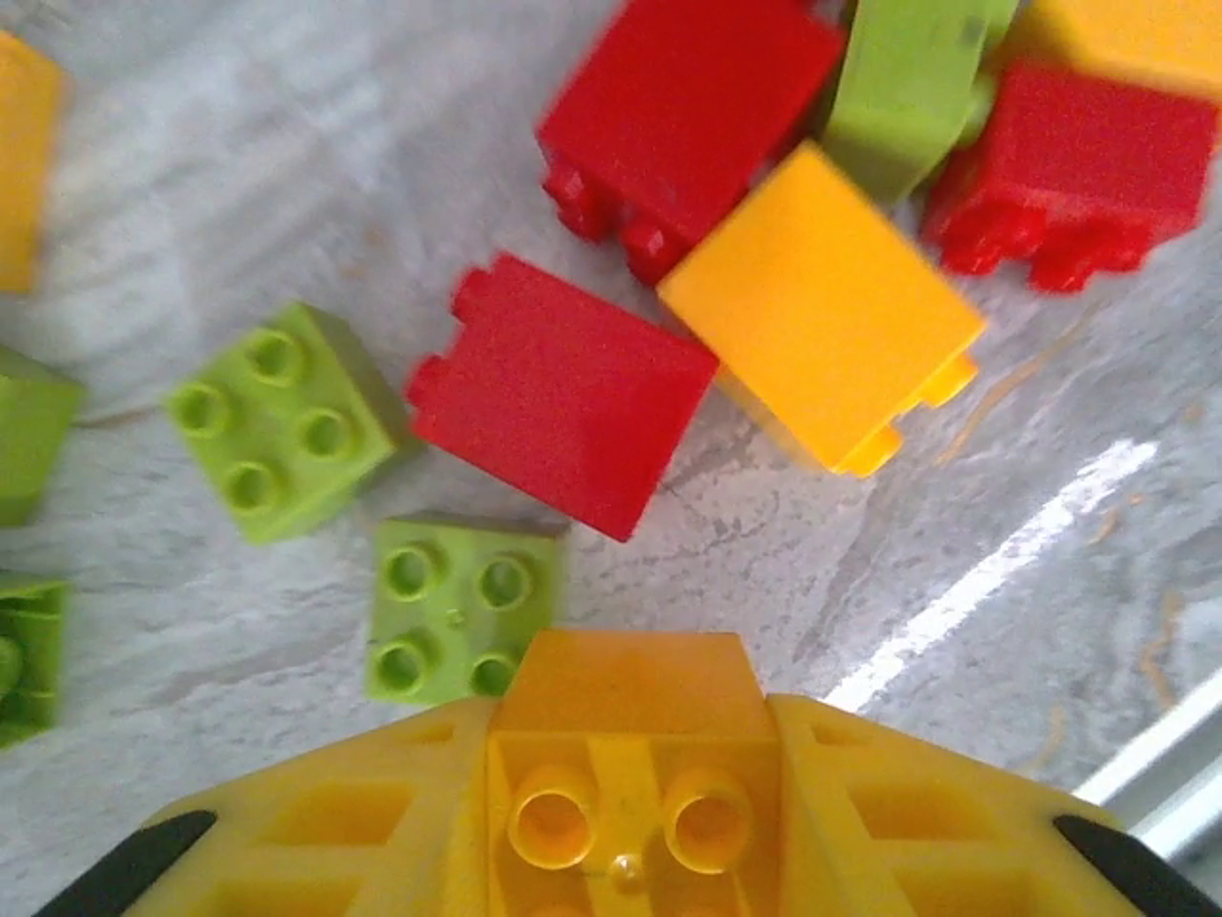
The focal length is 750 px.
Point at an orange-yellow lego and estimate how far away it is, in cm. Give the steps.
Pixel: (23, 211)
Edges: (32, 50), (32, 287)
Apparent size = 287 - 50 = 237 px
True size ~ 4.5 cm
Depth = focal length * true size / apparent size = 750 * 4.5 / 237 = 14.2 cm
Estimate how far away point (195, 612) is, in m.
0.151
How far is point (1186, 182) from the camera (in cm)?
10.7
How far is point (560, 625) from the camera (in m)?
0.146
